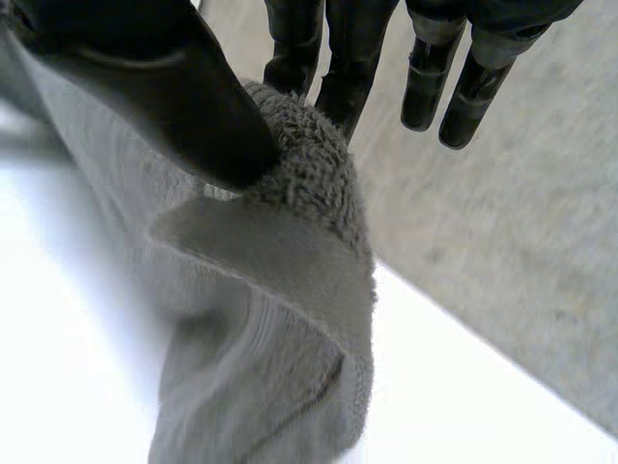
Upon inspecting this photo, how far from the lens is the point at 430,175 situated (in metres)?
0.66

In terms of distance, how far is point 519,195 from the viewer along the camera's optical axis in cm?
58.3

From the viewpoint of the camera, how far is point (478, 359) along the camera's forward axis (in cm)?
57.8

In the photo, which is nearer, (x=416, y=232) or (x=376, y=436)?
(x=376, y=436)

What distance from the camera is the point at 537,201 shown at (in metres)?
0.57

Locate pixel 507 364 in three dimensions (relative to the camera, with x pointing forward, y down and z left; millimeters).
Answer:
(596, 215, -318)

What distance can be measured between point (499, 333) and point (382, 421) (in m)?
0.30

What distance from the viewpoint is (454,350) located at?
57.5 centimetres

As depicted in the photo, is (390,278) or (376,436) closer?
(376,436)

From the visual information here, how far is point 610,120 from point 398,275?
389mm

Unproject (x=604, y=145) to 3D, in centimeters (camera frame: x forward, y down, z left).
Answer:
(51.9, -11.5, -41.2)

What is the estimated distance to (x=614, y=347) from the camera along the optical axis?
0.53 metres

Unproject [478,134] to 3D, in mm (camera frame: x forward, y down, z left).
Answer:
(607, -151, -277)

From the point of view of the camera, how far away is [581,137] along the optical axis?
533mm

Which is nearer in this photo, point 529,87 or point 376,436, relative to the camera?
point 376,436

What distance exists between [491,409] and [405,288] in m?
0.23

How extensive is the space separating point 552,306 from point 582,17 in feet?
1.35

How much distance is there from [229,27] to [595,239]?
843 millimetres

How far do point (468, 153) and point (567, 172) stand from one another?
0.14 metres

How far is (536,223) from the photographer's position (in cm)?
57.4

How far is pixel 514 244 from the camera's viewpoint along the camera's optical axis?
594 millimetres
